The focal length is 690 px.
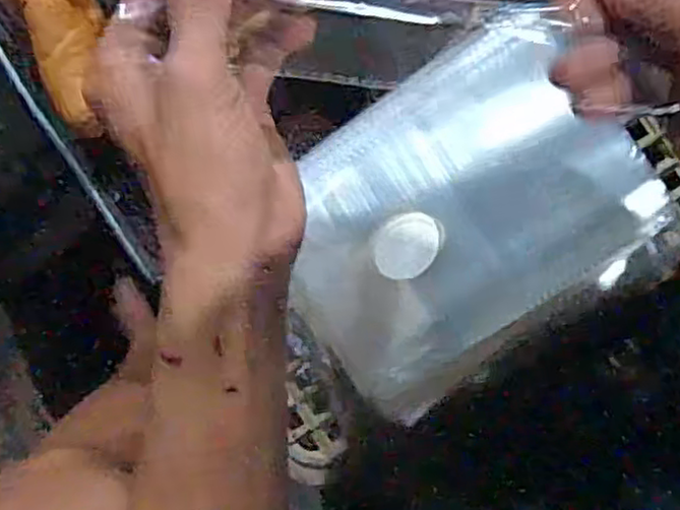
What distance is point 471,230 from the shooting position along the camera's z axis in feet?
1.34

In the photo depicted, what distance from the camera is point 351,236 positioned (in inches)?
16.43

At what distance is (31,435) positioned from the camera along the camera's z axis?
57.8 centimetres

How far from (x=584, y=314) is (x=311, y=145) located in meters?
0.19

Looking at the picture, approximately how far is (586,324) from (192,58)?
27.7 cm

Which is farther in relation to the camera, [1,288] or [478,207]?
[1,288]

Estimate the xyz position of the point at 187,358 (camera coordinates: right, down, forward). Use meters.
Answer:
(-0.055, 0.037, 0.253)

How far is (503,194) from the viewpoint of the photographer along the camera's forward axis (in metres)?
0.40

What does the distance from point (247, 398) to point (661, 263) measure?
0.828 feet

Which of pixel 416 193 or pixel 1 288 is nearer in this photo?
pixel 416 193

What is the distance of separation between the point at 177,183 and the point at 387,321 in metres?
0.21

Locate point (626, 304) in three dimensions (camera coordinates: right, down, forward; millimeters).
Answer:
(165, 28, 392)

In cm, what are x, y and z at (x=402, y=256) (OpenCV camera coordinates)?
(3.7, 0.1, 41.4)

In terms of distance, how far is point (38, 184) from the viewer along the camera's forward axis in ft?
1.98

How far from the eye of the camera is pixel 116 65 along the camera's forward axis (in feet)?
0.82

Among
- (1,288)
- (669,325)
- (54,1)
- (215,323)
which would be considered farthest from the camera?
(1,288)

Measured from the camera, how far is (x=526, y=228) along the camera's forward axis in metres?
0.41

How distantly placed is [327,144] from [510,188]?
0.12 m

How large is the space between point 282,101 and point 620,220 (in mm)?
211

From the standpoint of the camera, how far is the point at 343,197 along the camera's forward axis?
1.379ft

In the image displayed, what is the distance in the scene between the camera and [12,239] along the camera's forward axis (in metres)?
0.58

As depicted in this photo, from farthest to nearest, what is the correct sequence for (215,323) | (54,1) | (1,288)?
(1,288), (54,1), (215,323)

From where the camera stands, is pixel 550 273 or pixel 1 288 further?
pixel 1 288
